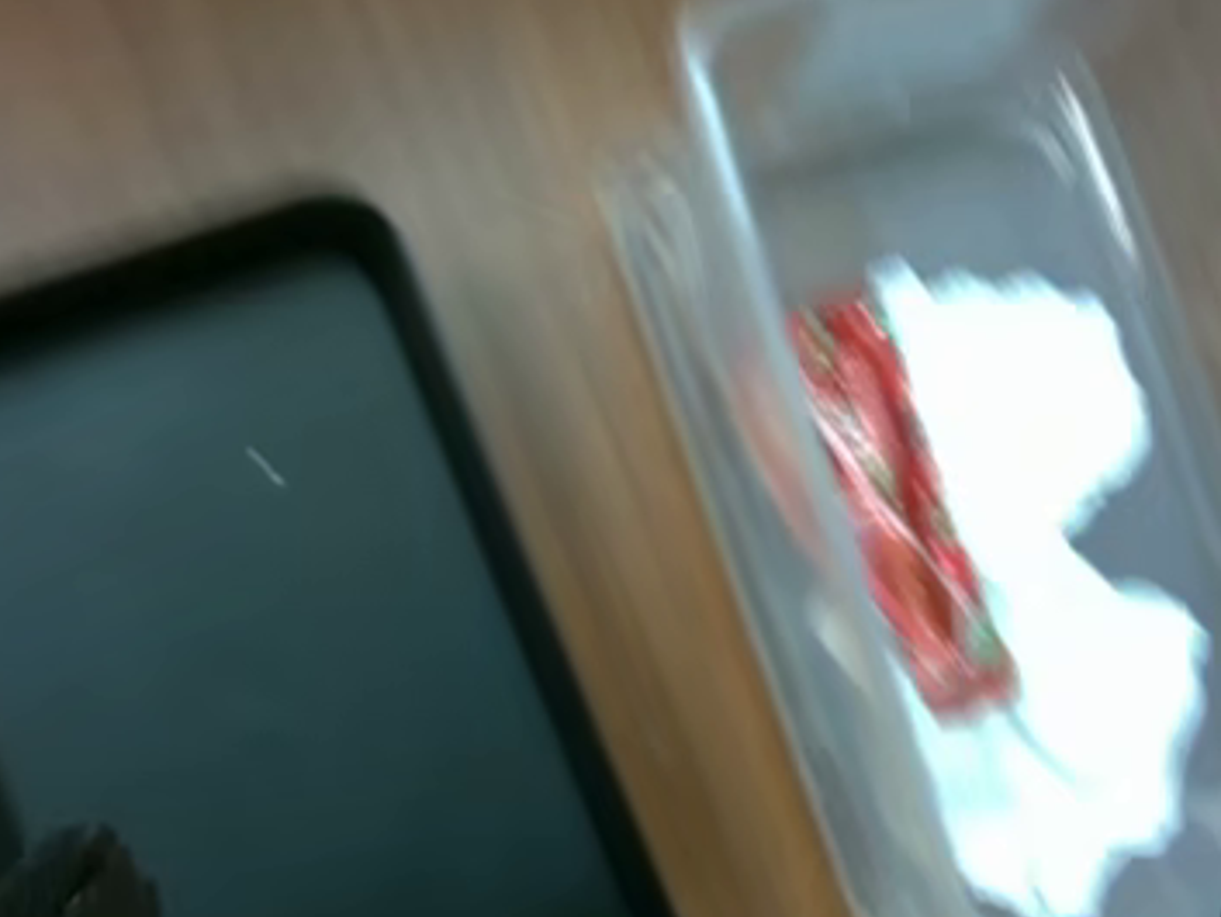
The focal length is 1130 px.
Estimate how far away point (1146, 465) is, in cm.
41.1
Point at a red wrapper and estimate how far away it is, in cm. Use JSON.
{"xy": [921, 572], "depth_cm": 34.7}
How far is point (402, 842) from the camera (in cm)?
34.4
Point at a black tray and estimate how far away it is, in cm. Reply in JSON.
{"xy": [129, 565], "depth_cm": 33.5}
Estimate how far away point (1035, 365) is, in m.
0.381
